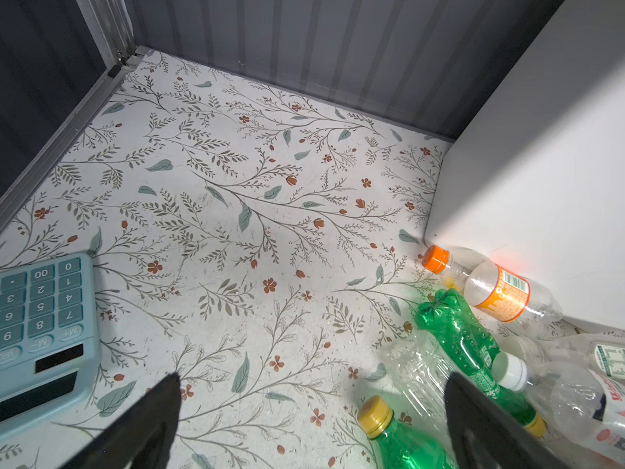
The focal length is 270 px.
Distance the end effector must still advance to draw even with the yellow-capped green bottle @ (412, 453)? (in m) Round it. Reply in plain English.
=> The forward distance from the fingertips along the gripper's pointing direction to the yellow-capped green bottle @ (412, 453) is 0.06m.
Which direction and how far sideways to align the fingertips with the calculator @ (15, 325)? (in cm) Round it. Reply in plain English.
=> Lining my fingers up with the calculator @ (15, 325) takes a sideways move of 25cm left.
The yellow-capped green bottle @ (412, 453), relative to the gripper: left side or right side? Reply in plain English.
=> For alignment with the yellow-capped green bottle @ (412, 453), the direction of travel is right.
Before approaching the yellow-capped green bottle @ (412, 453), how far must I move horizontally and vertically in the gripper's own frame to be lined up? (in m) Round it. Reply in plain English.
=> The alignment correction needed for the yellow-capped green bottle @ (412, 453) in gripper coordinates is 0.09m right and 0.17m down.
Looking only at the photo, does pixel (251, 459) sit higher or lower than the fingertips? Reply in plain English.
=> Pixel (251, 459) is lower in the photo.
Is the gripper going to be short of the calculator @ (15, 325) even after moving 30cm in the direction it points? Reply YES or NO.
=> NO
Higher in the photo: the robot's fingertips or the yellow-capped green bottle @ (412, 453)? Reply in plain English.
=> The robot's fingertips are higher in the photo.
